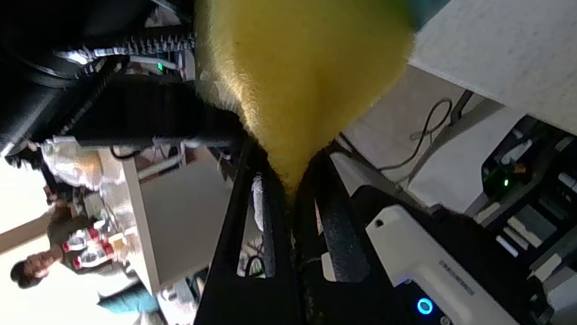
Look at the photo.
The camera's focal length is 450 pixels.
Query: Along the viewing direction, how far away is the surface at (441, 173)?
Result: About 1173 mm
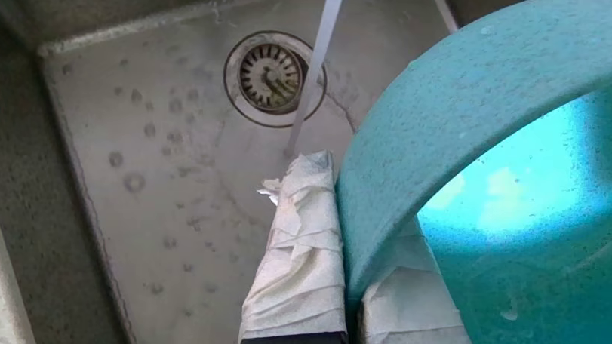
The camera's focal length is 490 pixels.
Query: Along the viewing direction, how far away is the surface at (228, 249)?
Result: About 510 mm
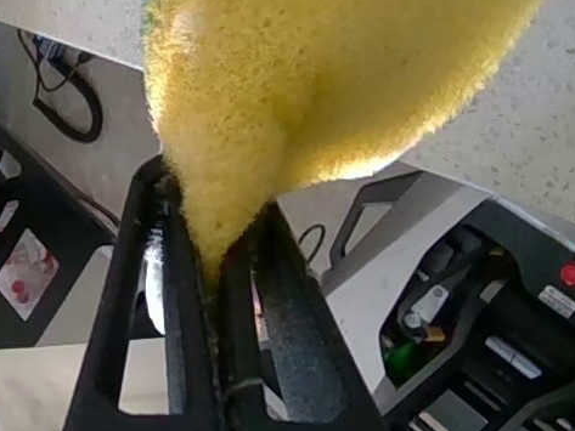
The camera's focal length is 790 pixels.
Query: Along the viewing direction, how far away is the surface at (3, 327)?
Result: About 607 mm
